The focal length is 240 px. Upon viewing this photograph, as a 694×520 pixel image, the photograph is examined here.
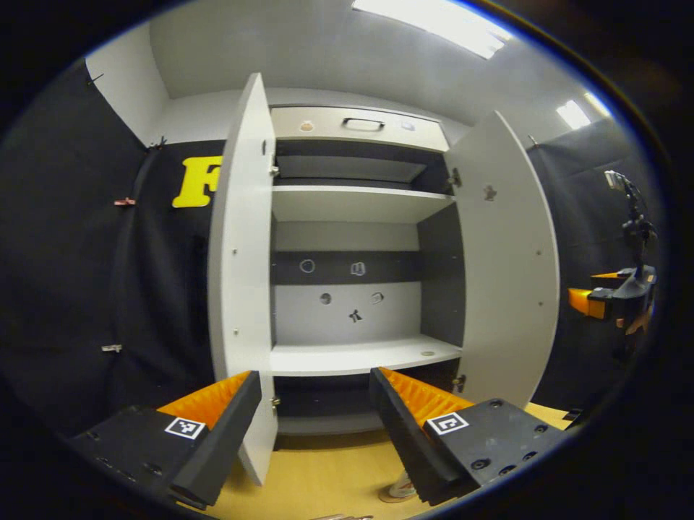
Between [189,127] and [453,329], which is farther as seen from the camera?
[189,127]

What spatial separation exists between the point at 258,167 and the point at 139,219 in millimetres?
897

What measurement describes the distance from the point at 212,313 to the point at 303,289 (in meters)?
0.597

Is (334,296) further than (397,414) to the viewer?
Yes

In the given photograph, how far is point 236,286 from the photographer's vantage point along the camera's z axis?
10.22 inches

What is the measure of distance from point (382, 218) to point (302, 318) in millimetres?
494

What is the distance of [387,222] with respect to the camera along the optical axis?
2.809 feet

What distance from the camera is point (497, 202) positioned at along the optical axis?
438 mm

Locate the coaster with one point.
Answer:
(388,497)

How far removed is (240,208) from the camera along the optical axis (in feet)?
0.917

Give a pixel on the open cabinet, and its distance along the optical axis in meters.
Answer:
[356, 238], 0.840 meters

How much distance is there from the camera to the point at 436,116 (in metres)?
1.756

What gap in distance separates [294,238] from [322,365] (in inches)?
19.65

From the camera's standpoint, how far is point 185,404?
71 mm

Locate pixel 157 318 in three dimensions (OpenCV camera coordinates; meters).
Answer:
(-0.883, 0.318, 0.789)

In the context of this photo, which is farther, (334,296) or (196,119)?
(196,119)

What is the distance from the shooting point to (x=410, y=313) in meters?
0.852

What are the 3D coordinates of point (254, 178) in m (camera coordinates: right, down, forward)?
(-0.152, -0.159, 0.348)

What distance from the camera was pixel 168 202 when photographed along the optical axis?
0.898m

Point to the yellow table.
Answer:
(327,484)
